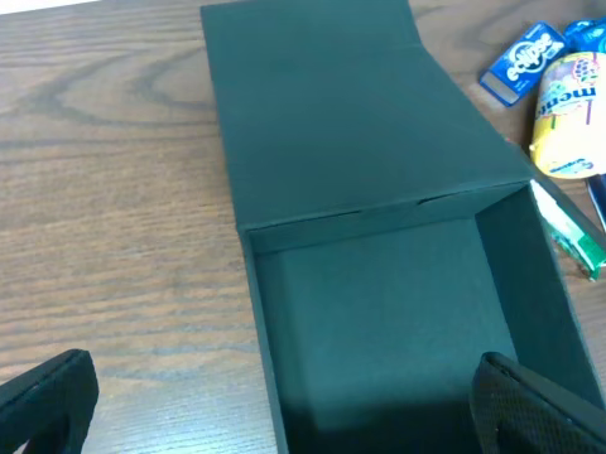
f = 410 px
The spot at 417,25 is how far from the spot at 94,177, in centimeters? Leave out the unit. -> 33.4
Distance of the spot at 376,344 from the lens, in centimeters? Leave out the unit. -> 32.4
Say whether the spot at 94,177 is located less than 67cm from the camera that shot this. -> Yep
